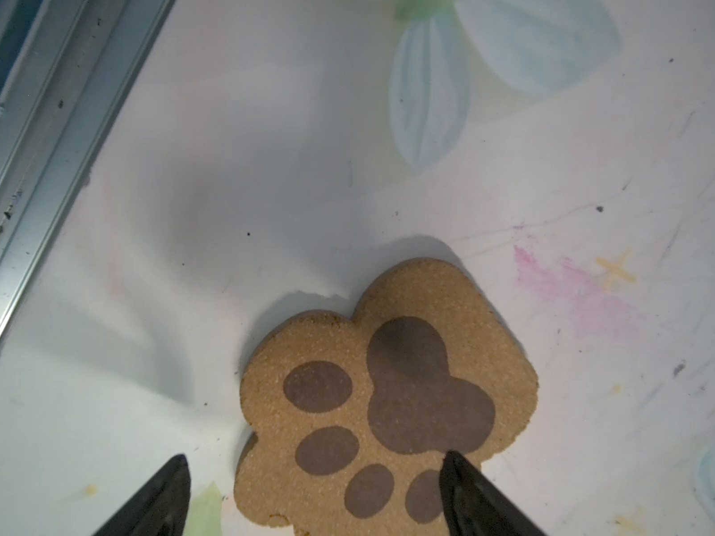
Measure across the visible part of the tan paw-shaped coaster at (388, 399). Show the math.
Real size ≈ 12.2 cm
Edges: (241, 397), (536, 397)
Apparent size = 536 - 241 = 295 px
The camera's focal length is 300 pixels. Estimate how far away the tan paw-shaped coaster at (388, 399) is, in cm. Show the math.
Depth = focal length * real size / apparent size = 300 * 12.2 / 295 = 12.4 cm
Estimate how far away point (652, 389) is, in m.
0.143
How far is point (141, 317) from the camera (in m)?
0.103
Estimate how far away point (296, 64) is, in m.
0.094
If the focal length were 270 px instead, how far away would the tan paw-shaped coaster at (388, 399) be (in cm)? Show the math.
Depth = focal length * real size / apparent size = 270 * 12.2 / 295 = 11.2 cm
